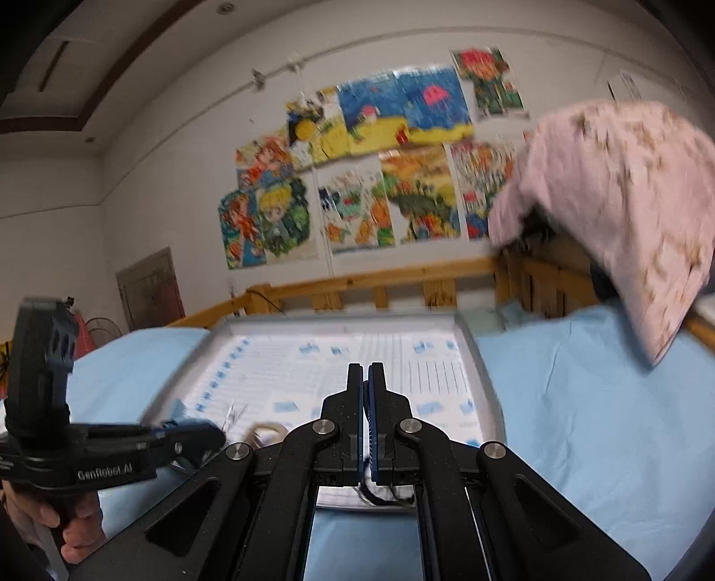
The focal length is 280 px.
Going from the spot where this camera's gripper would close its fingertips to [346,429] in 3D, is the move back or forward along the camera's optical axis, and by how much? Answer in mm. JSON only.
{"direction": "back", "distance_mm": 48}

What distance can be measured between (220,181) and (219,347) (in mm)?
1131

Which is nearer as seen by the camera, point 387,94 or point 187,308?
point 387,94

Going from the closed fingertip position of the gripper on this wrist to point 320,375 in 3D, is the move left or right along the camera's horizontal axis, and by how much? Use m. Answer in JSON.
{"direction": "left", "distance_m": 0.046}

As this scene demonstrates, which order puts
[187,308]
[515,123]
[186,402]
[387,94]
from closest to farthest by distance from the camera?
[186,402] → [515,123] → [387,94] → [187,308]

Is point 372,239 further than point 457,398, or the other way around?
point 372,239

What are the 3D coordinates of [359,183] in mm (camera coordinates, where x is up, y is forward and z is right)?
(462, 1001, -1)

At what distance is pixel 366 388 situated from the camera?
11.3 cm

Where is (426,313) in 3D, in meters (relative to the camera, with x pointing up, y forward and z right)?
(-0.015, 0.358, 0.088)

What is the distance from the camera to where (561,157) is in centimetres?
31.2

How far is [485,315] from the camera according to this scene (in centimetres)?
90.2

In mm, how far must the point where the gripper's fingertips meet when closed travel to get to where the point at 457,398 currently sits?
164

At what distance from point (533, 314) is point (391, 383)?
0.735 m

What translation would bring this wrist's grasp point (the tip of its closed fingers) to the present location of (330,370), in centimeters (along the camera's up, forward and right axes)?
(-4.3, 18.3, -3.6)

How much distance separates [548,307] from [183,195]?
5.724 ft

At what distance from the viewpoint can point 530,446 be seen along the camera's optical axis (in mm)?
165

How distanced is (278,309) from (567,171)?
3.685 ft

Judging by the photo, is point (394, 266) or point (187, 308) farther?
point (187, 308)

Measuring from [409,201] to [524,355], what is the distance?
836mm

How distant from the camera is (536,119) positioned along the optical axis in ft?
2.429

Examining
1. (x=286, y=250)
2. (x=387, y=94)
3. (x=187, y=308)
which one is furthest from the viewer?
(x=187, y=308)

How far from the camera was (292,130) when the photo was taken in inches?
39.42

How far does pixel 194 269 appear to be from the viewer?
4.338 feet

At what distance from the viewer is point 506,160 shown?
32.77 inches

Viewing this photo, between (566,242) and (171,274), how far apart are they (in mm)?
1861

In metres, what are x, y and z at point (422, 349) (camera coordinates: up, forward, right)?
(-0.058, 0.328, 0.077)

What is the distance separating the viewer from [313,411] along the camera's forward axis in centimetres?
25.8
